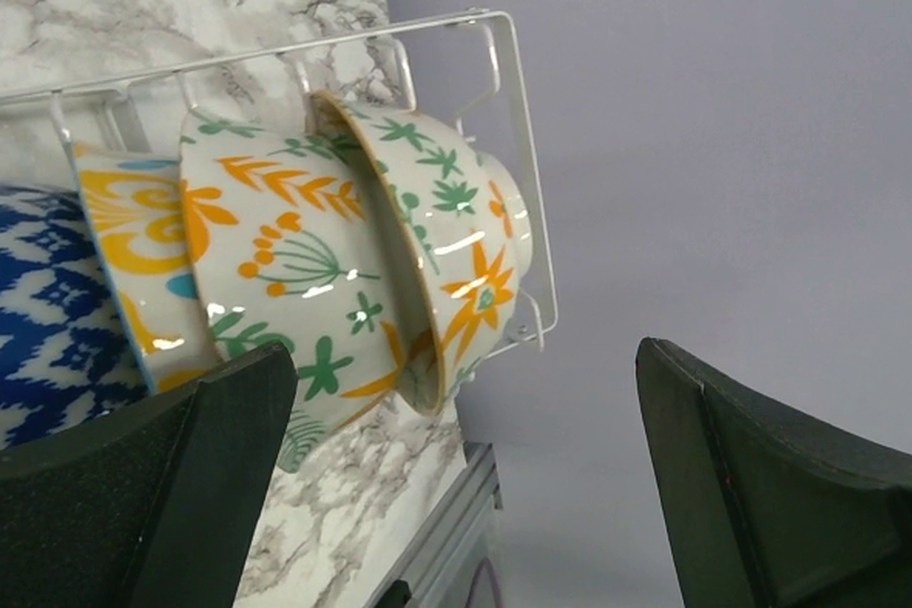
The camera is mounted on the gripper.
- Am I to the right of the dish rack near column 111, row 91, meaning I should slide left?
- yes
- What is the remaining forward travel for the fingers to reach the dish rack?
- about 191 mm
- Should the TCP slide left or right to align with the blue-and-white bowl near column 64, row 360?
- left
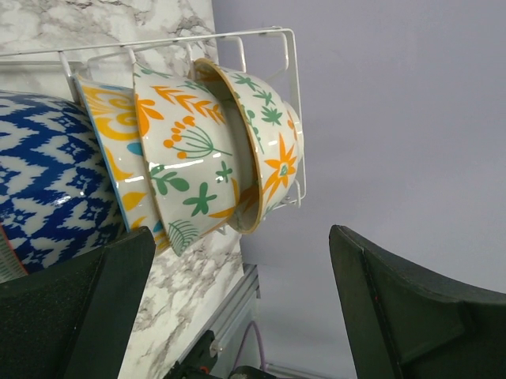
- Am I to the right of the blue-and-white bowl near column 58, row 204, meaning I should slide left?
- yes
